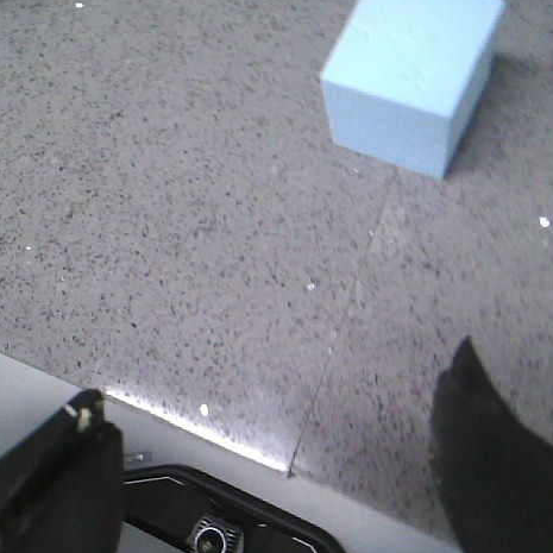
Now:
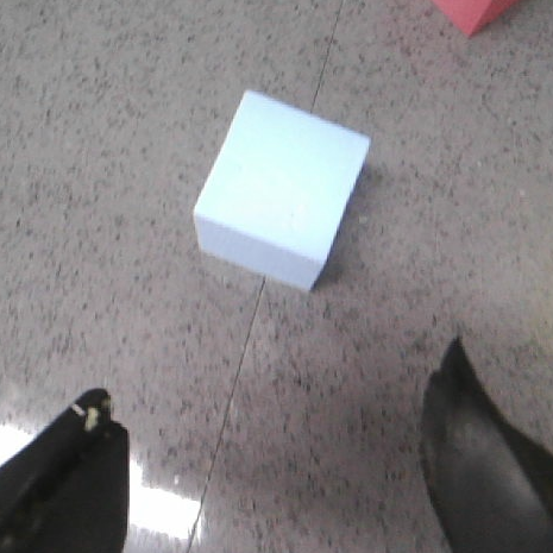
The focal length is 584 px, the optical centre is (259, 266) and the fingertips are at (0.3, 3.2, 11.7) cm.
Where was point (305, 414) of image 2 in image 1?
[432, 296]
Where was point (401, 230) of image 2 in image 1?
[549, 119]
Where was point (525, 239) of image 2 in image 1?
out of view
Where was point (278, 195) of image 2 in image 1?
[403, 56]
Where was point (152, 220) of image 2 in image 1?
[291, 119]
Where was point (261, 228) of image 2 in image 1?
[385, 87]
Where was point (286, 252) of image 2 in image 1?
[409, 111]
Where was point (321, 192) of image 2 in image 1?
[449, 50]
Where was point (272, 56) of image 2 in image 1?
out of view
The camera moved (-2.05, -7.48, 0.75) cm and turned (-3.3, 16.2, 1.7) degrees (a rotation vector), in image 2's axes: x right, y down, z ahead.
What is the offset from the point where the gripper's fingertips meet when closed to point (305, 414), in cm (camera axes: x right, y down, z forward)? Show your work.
Same point in image 1: (432, 296)
Lens distortion: small
With the camera's turn undone = (432, 296) rotated by (3.3, -16.2, -1.7) degrees = (262, 259)
Disparity in y = 259 - 414 = -155 px
Pixels from centre = 259 - 266 = -7 px
Depth = (focal length × move down - pixels from centre × move ahead) / disparity = (584 × (-7.48) - (-7) × 0.75) / (-155) = (-4368.32 - (-5.25)) / (-155) = -4363.07 / (-155) = 28.1 cm
Right of the camera = (x - centre x) × depth / focal length = (305 - 259) × 28.1 / 584 = 2.2 cm
Down from the camera = (y - centre y) × depth / focal length = (414 - 266) × 28.1 / 584 = 7.1 cm
From the fingertips = (right, down, depth) - fingertips = (2.2, 7.1, 28.1) - (0.3, 3.2, 11.7) = (1.9, 3.9, 16.4) cm
Between the fingers? no
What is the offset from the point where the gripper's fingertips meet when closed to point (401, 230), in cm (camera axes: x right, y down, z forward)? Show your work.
Same point in image 1: (549, 119)
Lens distortion: small
With the camera's turn undone = (549, 119) rotated by (3.3, -16.2, -1.7) degrees = (363, 92)
Disparity in y = 92 - 230 = -138 px
Pixels from centre = 92 - 266 = -174 px
Depth = (focal length × move down - pixels from centre × move ahead) / disparity = (584 × (-7.48) - (-174) × 0.75) / (-138) = (-4368.32 - (-130.5)) / (-138) = -4237.82 / (-138) = 30.7 cm
Right of the camera = (x - centre x) × depth / focal length = (401 - 259) × 30.7 / 584 = 7.5 cm
Down from the camera = (y - centre y) × depth / focal length = (230 - 266) × 30.7 / 584 = -1.9 cm
From the fingertips = (right, down, depth) - fingertips = (7.5, -1.9, 30.7) - (0.3, 3.2, 11.7) = (7.2, -5.1, 19.0) cm
Between the fingers? no
